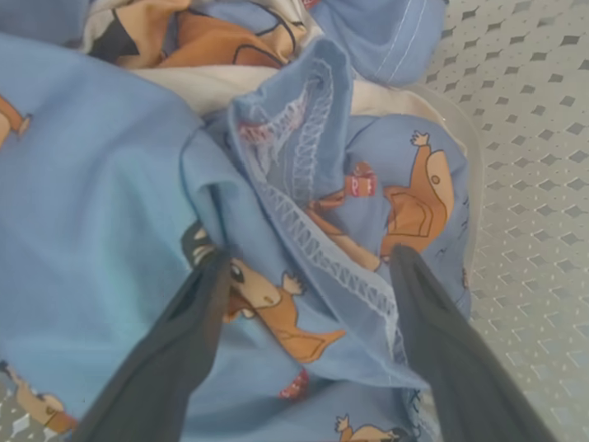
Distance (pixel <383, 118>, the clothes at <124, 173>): 7.8 cm
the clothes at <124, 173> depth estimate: 9.2 cm
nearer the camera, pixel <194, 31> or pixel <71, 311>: pixel <71, 311>
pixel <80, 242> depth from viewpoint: 9.5 cm
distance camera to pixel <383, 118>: 12.8 cm
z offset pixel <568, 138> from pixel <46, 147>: 5.7 cm
